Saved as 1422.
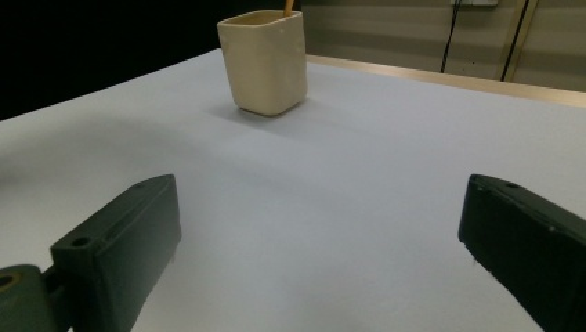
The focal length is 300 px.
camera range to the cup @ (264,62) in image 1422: 33.4 centimetres
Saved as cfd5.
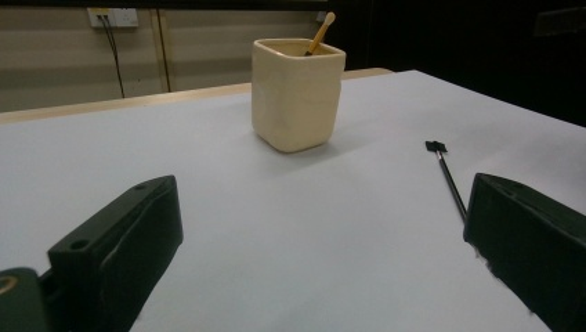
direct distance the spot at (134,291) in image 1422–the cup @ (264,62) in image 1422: 30.3 centimetres
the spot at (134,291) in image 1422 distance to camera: 6.7 centimetres
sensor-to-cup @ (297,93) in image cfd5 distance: 30.0 centimetres
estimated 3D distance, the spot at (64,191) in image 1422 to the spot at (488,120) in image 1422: 44.4 centimetres
